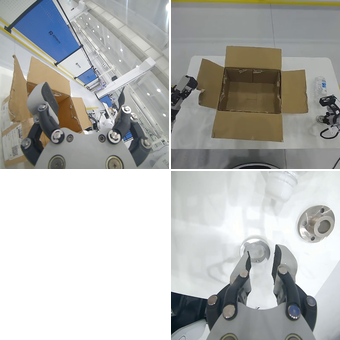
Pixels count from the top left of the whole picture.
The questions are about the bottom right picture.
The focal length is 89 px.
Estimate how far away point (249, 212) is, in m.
0.133
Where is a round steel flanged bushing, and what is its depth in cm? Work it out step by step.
Location: (307, 228)
Edges: (303, 239), (329, 208)
Size in pixels = sqrt((329 - 303)^2 + (239 - 208)^2) = 40 px
True size: about 6.1 cm
Depth = focal length * true size / size in pixels = 89 * 6.1 / 40 = 13.6 cm
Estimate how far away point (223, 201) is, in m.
0.126
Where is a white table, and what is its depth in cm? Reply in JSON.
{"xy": [197, 206], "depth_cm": 12.7}
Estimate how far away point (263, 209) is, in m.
0.133
